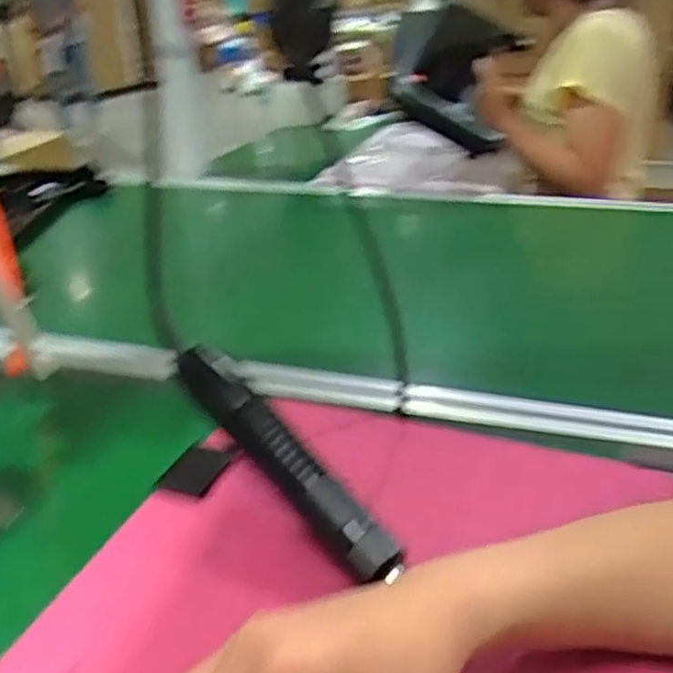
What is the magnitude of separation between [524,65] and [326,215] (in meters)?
0.595

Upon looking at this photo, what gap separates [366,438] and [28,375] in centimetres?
34.5

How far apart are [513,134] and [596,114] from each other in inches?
6.06

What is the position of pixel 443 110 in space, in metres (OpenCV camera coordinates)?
(0.165, -0.351, 1.091)

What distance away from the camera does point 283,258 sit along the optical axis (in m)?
1.433

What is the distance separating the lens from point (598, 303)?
1.262 meters

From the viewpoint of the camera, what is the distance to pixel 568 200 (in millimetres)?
1067

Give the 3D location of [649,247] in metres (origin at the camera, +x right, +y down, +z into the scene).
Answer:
(0.498, -0.142, 1.121)

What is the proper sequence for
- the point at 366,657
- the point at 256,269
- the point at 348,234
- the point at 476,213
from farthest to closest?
the point at 256,269 → the point at 348,234 → the point at 476,213 → the point at 366,657

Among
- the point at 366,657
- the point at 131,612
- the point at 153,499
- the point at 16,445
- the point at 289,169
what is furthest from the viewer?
the point at 289,169

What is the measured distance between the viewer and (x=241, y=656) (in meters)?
0.254

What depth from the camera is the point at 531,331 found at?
1345 millimetres

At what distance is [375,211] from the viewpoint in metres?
1.182

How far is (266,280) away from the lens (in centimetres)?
151.2

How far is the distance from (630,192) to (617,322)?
0.261 m

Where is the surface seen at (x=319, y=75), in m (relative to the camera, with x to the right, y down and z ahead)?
(-0.045, -0.668, 1.798)

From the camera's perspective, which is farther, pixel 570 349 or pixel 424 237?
pixel 570 349

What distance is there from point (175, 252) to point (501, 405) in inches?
41.77

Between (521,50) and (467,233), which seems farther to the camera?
(521,50)

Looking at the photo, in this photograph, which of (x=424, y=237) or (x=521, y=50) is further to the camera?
(x=521, y=50)

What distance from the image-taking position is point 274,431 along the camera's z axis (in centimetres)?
43.8

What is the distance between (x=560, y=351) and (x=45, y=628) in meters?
1.166

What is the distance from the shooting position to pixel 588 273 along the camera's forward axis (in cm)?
119.7
